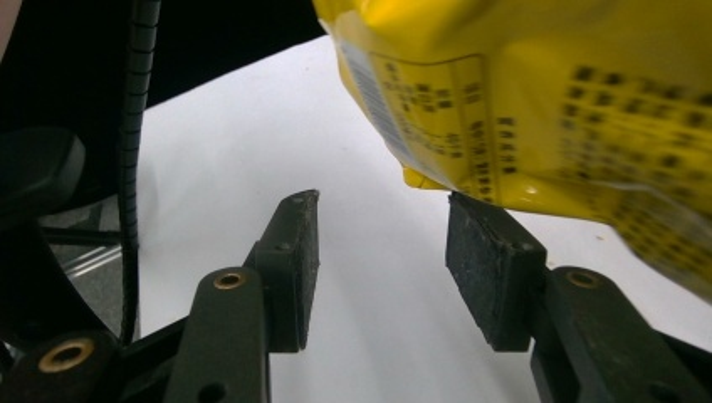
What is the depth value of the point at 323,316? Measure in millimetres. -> 190 millimetres.
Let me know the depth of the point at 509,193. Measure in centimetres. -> 8.8 centimetres.
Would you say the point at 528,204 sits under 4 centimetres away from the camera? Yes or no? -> No.
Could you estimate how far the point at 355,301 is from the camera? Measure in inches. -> 7.5 inches.
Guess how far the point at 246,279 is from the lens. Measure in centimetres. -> 7.0 centimetres.
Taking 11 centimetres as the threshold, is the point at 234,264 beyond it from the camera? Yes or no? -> Yes.
